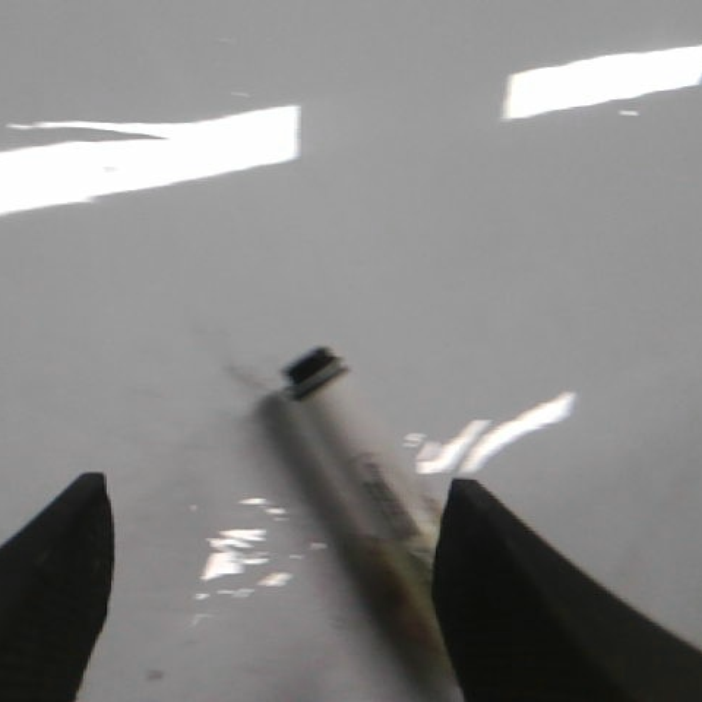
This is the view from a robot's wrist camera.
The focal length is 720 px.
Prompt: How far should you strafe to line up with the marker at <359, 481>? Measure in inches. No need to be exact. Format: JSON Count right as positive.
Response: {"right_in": 1}

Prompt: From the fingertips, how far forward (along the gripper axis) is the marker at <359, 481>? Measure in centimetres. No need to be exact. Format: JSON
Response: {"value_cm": 7}

